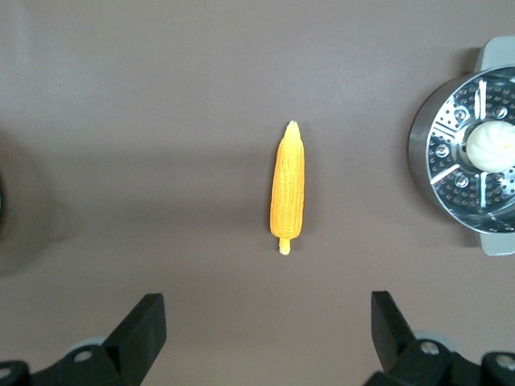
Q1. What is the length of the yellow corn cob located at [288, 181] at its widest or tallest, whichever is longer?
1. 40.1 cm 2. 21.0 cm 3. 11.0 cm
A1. 2.

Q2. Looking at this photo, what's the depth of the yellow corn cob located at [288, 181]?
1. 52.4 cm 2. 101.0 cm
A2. 1.

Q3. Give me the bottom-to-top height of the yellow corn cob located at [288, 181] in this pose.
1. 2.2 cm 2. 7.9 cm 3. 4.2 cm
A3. 3.

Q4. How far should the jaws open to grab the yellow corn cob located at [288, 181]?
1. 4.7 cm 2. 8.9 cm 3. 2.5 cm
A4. 1.

